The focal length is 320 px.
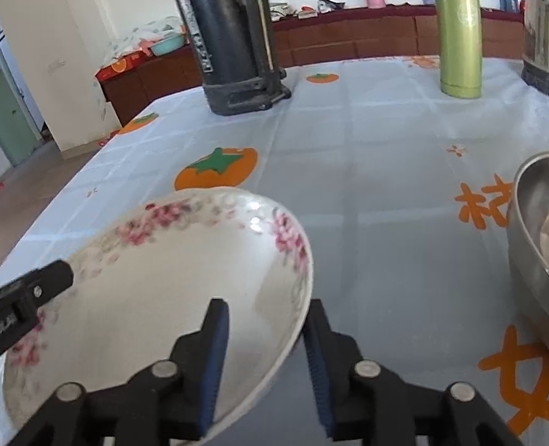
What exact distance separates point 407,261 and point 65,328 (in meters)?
0.207

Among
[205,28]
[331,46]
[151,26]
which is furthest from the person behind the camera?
[151,26]

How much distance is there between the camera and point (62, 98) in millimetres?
2789

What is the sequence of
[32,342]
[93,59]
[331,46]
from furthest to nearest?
1. [93,59]
2. [331,46]
3. [32,342]

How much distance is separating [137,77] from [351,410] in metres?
2.603

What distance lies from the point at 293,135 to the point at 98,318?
0.854 ft

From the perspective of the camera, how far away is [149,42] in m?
2.087

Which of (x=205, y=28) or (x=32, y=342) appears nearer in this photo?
(x=32, y=342)

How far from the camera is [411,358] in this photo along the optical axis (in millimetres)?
134

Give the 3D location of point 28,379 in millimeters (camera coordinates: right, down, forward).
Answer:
(-128, 82, 116)

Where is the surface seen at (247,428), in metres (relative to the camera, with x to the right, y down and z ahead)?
(-0.011, 0.095, 0.125)

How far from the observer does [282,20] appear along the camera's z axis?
71.37 inches

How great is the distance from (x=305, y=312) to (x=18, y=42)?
166.43 inches

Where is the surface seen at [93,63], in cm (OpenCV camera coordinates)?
(-172.7, -156.4, 246.5)

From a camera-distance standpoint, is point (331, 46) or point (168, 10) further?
point (168, 10)

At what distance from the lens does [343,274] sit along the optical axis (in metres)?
0.183

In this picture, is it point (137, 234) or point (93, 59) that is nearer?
point (137, 234)

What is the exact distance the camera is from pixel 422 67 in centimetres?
44.6

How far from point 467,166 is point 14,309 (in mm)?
309

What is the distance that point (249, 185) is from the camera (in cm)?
28.0

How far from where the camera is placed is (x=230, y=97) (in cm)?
41.3

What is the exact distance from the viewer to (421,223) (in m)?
0.198

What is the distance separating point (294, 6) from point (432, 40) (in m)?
1.009
